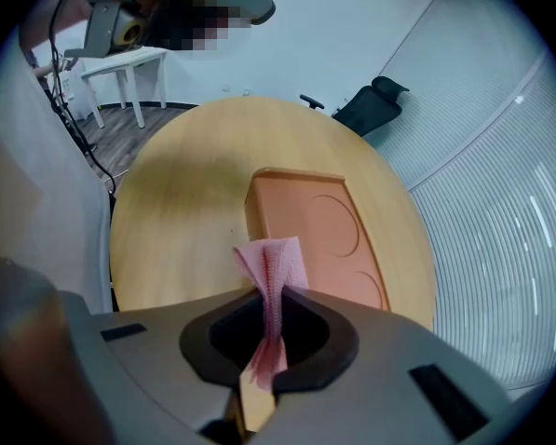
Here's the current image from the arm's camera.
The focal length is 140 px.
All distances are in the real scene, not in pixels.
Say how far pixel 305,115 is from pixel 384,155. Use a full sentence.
The distance from pixel 305,115 to pixel 384,155 is 81.0 cm.
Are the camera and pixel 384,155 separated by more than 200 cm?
No.
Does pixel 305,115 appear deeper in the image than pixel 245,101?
Yes.
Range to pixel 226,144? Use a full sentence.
The image puts pixel 226,144 at a depth of 25.9 cm.
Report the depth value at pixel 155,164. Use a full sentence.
From the viewpoint of this photo, pixel 155,164 is 18.8 cm away.
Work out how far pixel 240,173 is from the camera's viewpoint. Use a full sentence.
Measured from the camera, pixel 240,173 is 23.9 cm away.
